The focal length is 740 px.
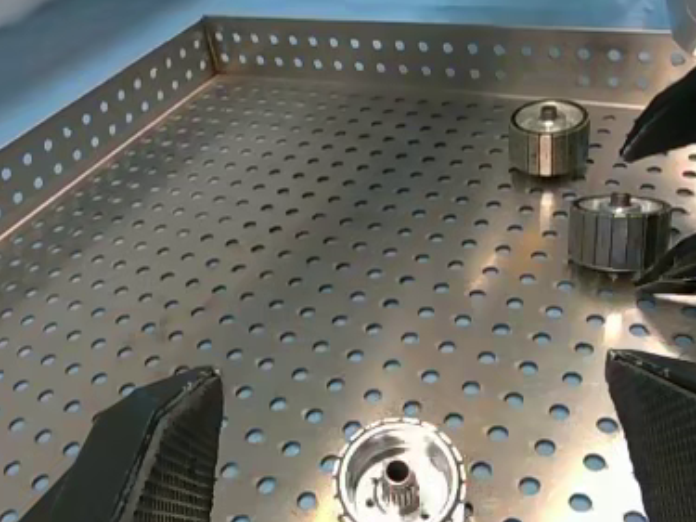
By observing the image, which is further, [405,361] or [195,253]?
[195,253]

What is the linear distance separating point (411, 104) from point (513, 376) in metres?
0.214

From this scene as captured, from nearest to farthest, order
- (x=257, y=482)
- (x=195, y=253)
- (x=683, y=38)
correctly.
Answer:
(x=683, y=38) → (x=257, y=482) → (x=195, y=253)

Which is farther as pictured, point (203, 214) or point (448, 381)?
point (203, 214)

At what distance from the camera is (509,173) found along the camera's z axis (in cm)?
34.4

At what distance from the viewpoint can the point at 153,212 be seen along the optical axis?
0.363m

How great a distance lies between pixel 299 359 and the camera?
0.866 feet

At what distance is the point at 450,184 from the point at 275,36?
0.599ft

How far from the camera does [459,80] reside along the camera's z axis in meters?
0.417

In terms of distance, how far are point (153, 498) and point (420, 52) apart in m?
0.379

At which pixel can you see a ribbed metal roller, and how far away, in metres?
(401,487), 0.198 metres

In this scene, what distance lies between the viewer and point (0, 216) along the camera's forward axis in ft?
1.203

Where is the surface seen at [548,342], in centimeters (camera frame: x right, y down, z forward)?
(6.9, 2.9, 25.3)

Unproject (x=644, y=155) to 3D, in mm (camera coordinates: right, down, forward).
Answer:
(124, -44, 307)

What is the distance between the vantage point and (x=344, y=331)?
0.892 feet

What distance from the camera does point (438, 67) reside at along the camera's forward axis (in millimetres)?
418

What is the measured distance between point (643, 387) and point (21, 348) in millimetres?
258

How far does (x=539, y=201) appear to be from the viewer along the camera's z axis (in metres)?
0.323
